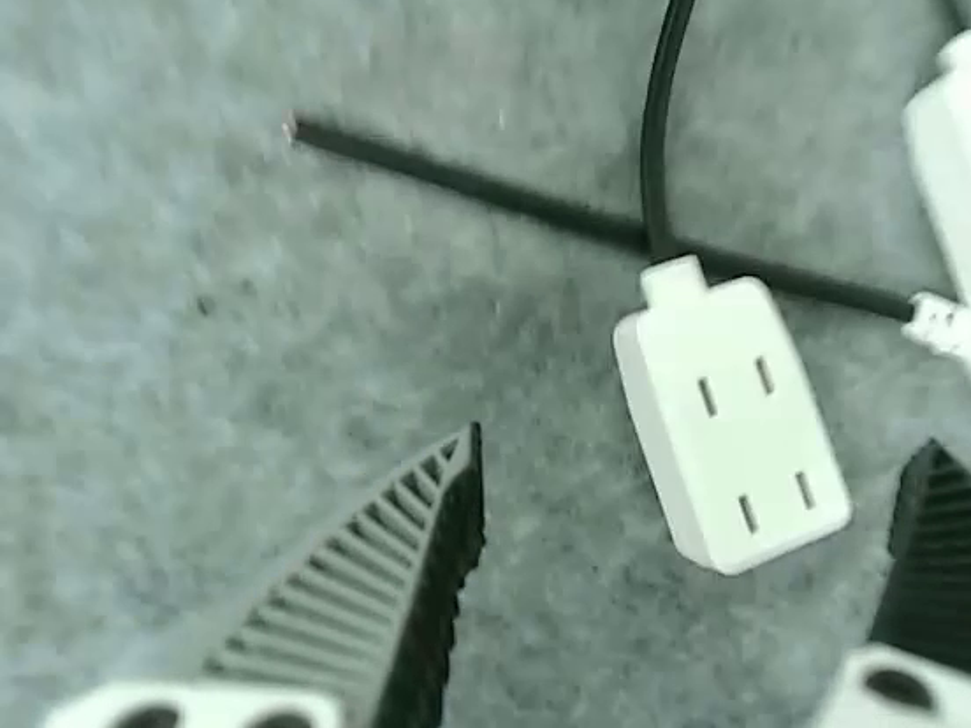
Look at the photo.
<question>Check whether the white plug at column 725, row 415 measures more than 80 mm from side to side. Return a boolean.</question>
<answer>False</answer>
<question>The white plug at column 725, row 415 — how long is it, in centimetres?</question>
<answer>5.6 cm end to end.</answer>
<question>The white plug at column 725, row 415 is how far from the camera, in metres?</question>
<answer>It's about 0.141 m away.</answer>
